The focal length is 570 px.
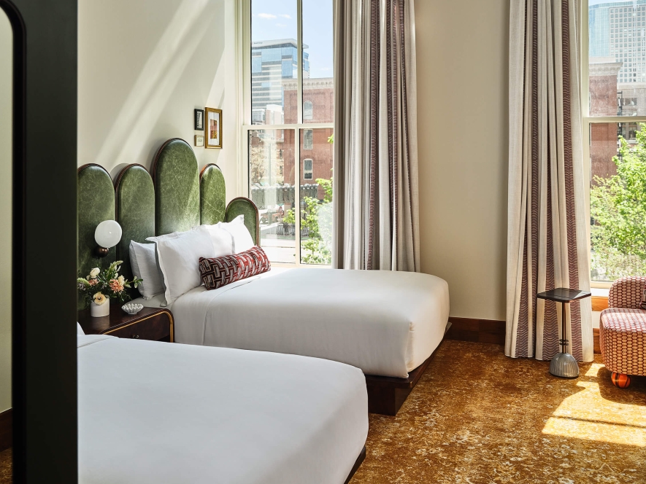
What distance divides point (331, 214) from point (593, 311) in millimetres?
2382

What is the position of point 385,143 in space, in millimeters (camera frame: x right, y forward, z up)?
(530, 4803, 835)

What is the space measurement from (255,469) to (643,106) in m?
4.26

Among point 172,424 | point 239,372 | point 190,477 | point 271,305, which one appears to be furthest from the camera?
point 271,305

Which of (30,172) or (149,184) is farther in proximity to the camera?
(149,184)

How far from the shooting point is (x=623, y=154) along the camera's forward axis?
176 inches

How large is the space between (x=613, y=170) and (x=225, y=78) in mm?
3471

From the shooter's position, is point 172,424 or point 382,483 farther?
point 382,483

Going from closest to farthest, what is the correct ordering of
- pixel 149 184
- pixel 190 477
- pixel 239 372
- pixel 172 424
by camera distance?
pixel 190 477, pixel 172 424, pixel 239 372, pixel 149 184

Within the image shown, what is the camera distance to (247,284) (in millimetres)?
4045

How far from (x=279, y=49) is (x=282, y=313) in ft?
10.3

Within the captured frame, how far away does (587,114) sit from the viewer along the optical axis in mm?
4494

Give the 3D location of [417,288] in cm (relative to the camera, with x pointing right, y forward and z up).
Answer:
(64, 385, -31)

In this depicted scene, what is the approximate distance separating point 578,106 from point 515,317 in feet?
5.46

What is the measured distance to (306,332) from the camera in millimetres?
3361

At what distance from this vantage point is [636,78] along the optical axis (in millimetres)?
4390

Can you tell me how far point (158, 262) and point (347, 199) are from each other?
186 centimetres

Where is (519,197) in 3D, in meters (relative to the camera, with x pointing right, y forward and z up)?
(1.51, 4.39, 0.35)

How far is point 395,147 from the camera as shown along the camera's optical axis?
4808 millimetres

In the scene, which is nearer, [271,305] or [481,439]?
[481,439]

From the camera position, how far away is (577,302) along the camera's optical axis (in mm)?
4286

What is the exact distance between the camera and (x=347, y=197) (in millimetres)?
5064

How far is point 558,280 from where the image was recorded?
4352 mm
